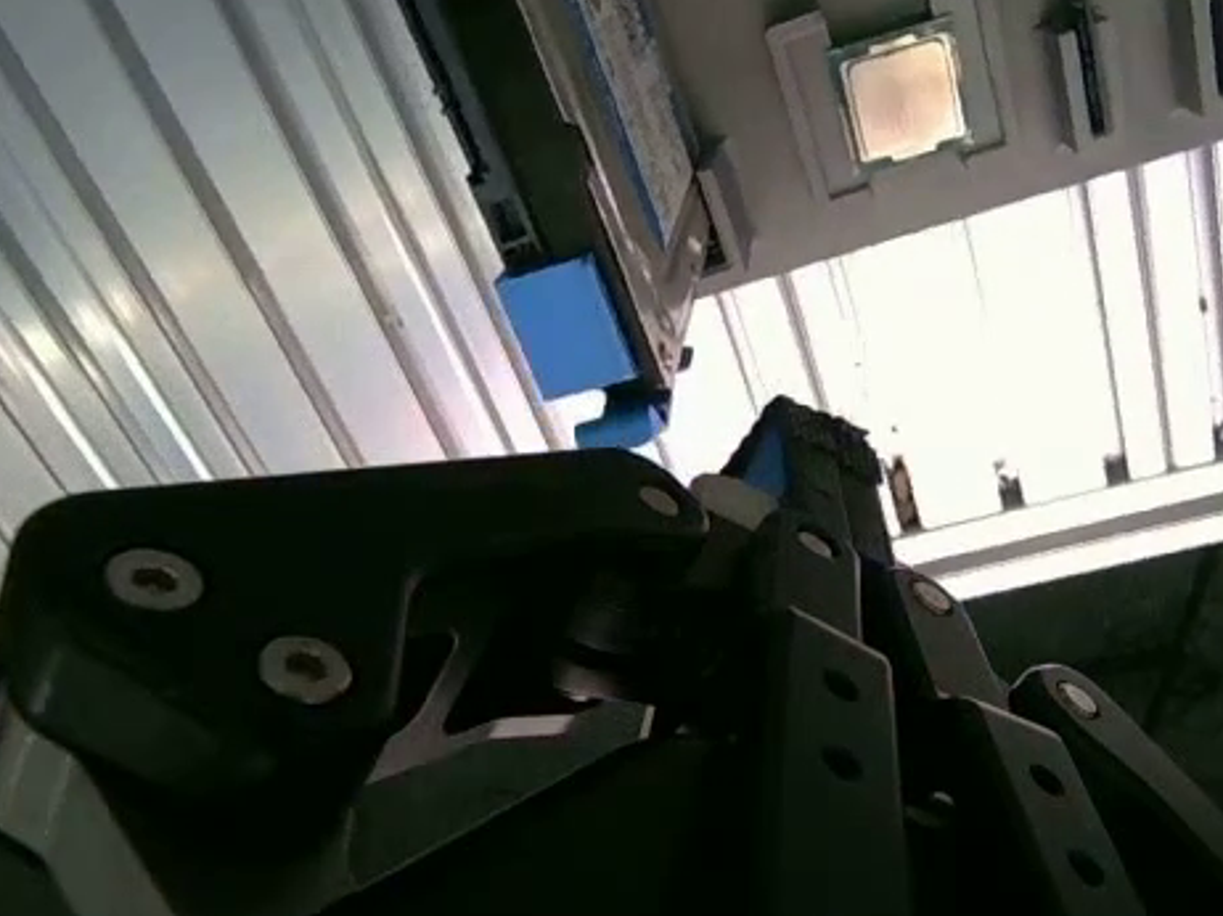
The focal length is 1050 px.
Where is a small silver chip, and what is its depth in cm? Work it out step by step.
Location: (898, 80)
Edges: (892, 39), (916, 153)
Size in pixels = sqrt((916 - 892)^2 + (153 - 39)^2) = 116 px
Actual size ≈ 3.3 cm
Depth = focal length * actual size / size in pixels = 1050 * 3.3 / 116 = 29.9 cm
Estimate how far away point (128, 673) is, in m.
0.068
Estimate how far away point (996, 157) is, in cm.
32.7
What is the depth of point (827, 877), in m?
0.073
